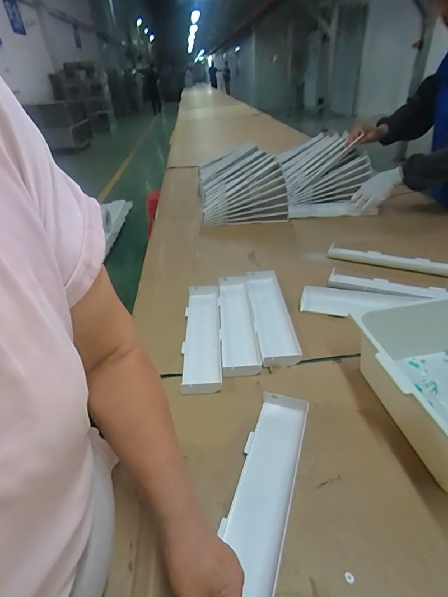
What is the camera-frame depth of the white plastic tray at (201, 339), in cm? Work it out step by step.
Edge pixels: (201, 285), (201, 393)
Real size across the line of sight ≈ 23.6 cm
Apparent size = 393 − 285 = 108 px
Focal length ≈ 330 px
Distance = focal length × real size ÷ apparent size = 330 × 23.6 ÷ 108 = 72.1 cm
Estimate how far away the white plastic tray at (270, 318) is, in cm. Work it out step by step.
Edge pixels: (263, 271), (283, 366)
Real size across the line of sight ≈ 22.3 cm
Apparent size = √((283 − 263)² + (366 − 271)²) = 97 px
Distance = focal length × real size ÷ apparent size = 330 × 22.3 ÷ 97 = 75.9 cm
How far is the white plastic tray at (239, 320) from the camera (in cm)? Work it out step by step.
Edge pixels: (234, 277), (243, 376)
Real size across the line of sight ≈ 22.7 cm
Apparent size = √((243 − 234)² + (376 − 277)²) = 99 px
Distance = focal length × real size ÷ apparent size = 330 × 22.7 ÷ 99 = 75.7 cm
